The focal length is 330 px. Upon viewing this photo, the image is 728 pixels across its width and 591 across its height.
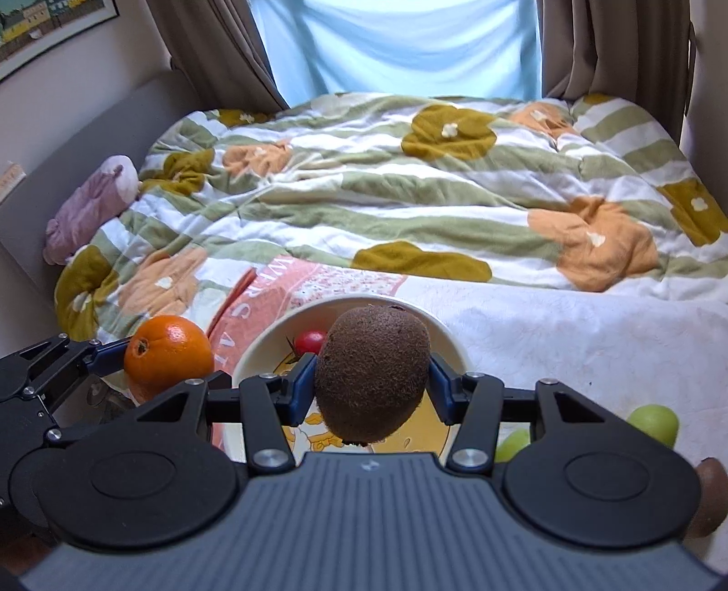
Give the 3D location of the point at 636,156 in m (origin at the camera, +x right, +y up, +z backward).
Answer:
(0.742, 0.340, -0.670)

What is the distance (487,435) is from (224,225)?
89.1 centimetres

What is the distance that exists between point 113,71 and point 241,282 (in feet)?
4.424

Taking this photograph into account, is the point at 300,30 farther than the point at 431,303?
Yes

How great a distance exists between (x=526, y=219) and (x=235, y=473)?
0.653 metres

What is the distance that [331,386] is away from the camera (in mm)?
119

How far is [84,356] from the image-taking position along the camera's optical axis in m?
0.141

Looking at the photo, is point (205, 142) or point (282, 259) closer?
point (282, 259)

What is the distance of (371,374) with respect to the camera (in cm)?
11.7

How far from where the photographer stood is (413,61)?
3.843 feet

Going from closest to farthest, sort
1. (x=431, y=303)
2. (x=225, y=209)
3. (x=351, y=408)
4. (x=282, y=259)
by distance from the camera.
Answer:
(x=351, y=408)
(x=431, y=303)
(x=282, y=259)
(x=225, y=209)

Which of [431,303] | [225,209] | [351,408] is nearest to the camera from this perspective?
[351,408]

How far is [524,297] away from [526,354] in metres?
0.069

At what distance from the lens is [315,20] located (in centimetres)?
110.6

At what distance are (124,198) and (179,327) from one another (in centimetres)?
94.0

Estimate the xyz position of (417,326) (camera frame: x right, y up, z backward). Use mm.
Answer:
(19, -18, -133)

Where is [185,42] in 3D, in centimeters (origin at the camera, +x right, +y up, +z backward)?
(-80.2, 104.3, -105.9)

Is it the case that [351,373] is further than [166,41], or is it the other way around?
[166,41]

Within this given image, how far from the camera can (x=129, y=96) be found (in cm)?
94.7

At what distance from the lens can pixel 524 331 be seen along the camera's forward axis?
27.8 centimetres

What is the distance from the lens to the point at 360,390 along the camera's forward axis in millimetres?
115

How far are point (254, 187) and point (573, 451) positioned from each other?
3.143 ft

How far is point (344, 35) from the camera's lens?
1145 millimetres
